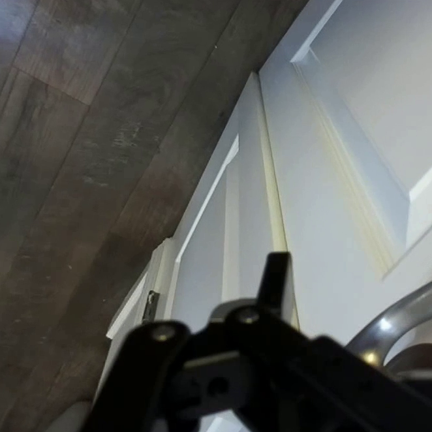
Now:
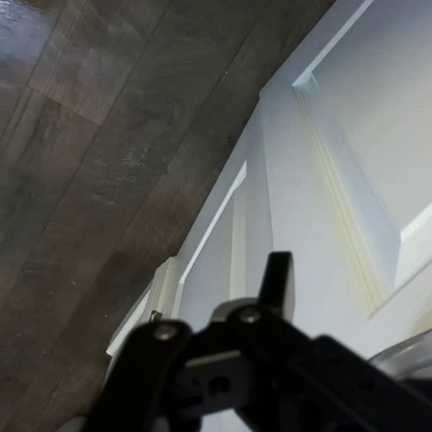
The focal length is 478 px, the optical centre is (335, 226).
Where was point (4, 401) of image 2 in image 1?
[6, 388]
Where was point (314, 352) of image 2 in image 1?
on the gripper
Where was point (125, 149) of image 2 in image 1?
[116, 129]
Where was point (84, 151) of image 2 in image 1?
[74, 132]
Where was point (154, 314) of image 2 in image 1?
[151, 294]
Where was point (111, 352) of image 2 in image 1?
[110, 335]
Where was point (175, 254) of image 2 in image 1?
[171, 235]
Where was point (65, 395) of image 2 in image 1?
[67, 380]
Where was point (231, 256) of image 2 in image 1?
[225, 230]
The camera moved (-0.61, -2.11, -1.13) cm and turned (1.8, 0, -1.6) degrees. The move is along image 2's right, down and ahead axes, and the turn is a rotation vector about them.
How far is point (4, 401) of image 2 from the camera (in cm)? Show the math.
In image 1: (6, 388)
Lens distortion: small
Without the rotation = (6, 388) rotated by (-1.8, 0, 1.6) degrees = (-2, 396)
Shift in x = -2 - 4 = -6 px, too small to triangulate
Estimated depth ~ 132.5 cm
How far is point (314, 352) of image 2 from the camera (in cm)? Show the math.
In image 1: it moves with the camera, so can't triangulate
Estimated depth ~ 9.4 cm
